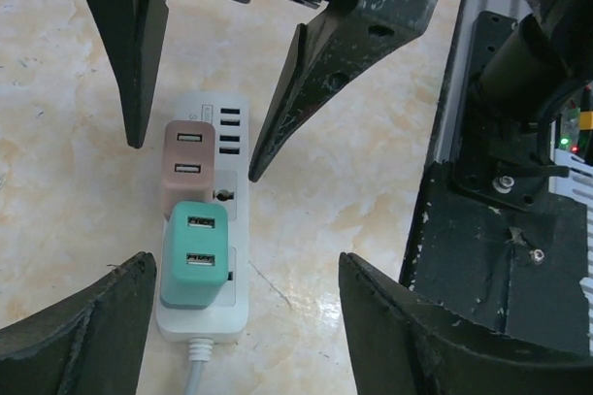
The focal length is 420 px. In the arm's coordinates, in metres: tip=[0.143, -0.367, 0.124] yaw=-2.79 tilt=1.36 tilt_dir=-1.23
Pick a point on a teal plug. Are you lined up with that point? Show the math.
Teal plug: pixel (194, 250)
Going straight down, the gripper lands at: (237, 318)
Offset right in the image ≈ -0.020 m
Offset up in the image ≈ 0.017 m
Image right, in the arm's axes = (cos(yaw), sin(yaw)) = (cos(-2.79), sin(-2.79)) = (-0.939, -0.344)
Image up, in the arm's axes = (-sin(yaw), cos(yaw)) = (0.344, -0.939)
Move = offset right * image right + offset up * image up = -0.020 * (-0.939, -0.344) + 0.017 * (0.344, -0.939) = (0.025, -0.009) m
Target = tip + move = (0.143, -0.367) + (0.025, -0.009) = (0.168, -0.376) m
Distance to move = sqrt(0.025^2 + (-0.009)^2) = 0.027 m
Lined up (within 0.02 m)? 0.027 >= 0.02, so no
